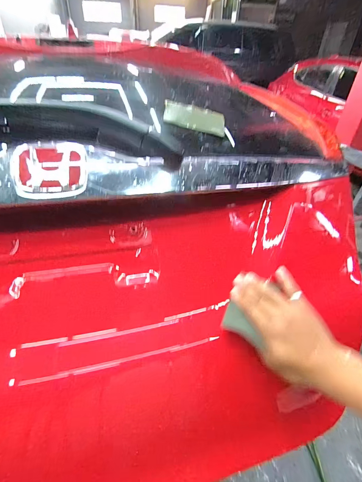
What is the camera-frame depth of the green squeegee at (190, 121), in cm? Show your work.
Edge pixels: (164, 111), (224, 125)
Real size across the view ≈ 12.0 cm
Size in pixels = √((224 - 164)² + (125 - 111)²) = 62 px
Focal length ≈ 260 px
Distance from the camera = focal length × real size / size in pixels = 260 × 12.0 / 62 = 50.3 cm
